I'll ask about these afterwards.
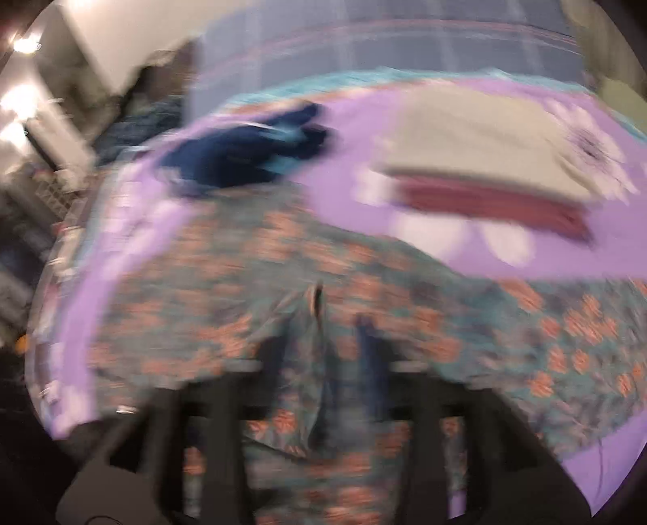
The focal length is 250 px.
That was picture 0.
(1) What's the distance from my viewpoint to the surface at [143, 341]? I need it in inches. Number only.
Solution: 9.0
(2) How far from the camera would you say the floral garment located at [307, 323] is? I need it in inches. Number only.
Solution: 7.3
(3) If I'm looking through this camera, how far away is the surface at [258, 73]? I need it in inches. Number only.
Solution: 24.6
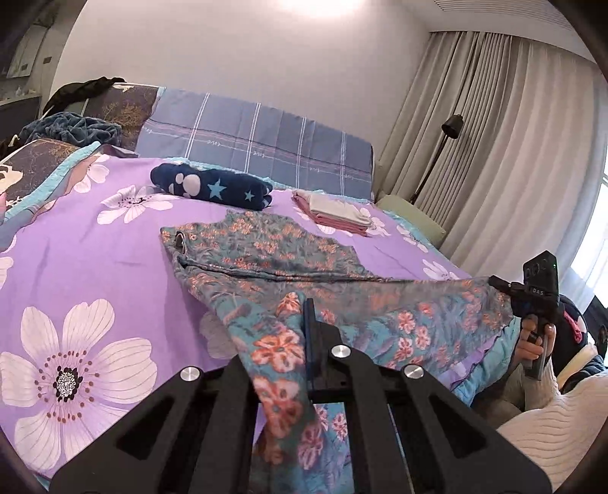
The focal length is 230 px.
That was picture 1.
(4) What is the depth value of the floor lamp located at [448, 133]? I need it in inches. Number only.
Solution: 45.0
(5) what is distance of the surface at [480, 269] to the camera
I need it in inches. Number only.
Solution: 44.5
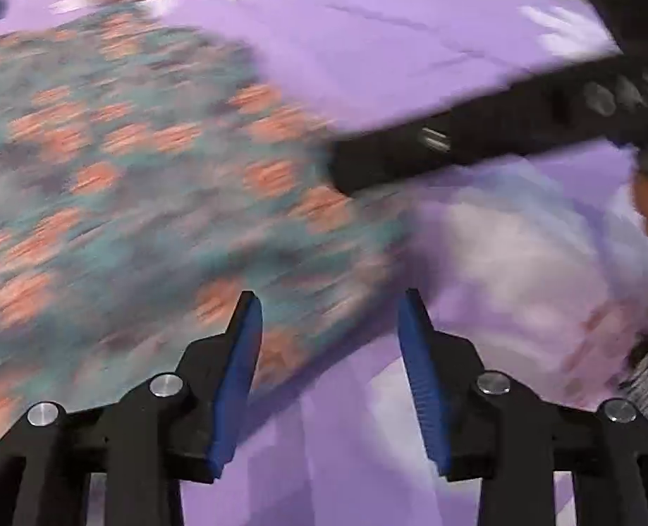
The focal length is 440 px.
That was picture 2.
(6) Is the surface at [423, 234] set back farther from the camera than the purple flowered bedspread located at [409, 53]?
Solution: nope
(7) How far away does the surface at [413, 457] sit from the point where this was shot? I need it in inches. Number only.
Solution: 5.1
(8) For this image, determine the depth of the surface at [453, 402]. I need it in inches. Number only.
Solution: 3.1
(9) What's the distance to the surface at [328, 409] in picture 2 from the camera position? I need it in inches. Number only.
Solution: 5.5
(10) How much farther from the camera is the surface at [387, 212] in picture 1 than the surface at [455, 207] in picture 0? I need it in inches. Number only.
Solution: 43.8
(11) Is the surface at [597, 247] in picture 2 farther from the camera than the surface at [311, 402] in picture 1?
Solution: yep
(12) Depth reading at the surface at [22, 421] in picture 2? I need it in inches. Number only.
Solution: 2.6
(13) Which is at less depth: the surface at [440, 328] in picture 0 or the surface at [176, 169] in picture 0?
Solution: surface at [440, 328] in picture 0
